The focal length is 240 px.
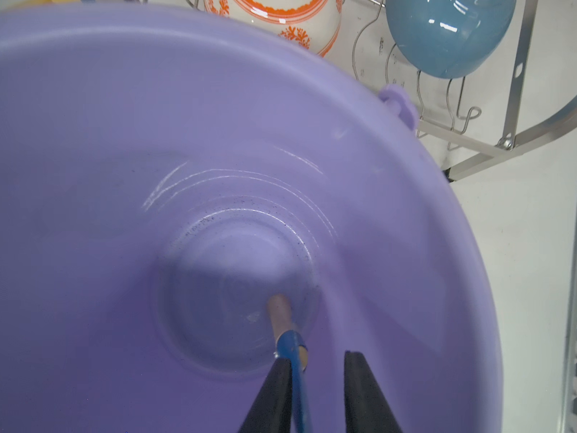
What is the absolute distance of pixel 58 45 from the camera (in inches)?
2.33

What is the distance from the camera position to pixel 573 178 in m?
0.307

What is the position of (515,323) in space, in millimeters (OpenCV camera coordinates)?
(282, 124, 276)

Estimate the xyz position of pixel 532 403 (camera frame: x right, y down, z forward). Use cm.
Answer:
(30.5, 21.8, 27.0)

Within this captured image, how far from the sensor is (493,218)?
0.285 meters

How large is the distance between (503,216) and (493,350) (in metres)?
0.293

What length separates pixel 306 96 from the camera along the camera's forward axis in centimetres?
6.8

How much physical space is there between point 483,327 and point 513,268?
296 millimetres

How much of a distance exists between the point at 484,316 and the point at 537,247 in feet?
1.085

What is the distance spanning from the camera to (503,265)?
28.1cm

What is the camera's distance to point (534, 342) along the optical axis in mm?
277

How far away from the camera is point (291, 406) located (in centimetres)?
6.5

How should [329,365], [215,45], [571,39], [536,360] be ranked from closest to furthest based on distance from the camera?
[215,45], [329,365], [536,360], [571,39]

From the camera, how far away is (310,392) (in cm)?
6.9

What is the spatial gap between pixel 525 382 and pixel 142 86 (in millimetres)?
450

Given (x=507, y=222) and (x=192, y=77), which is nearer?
(x=192, y=77)

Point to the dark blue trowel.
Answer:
[288,339]

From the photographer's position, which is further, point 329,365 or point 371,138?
point 329,365
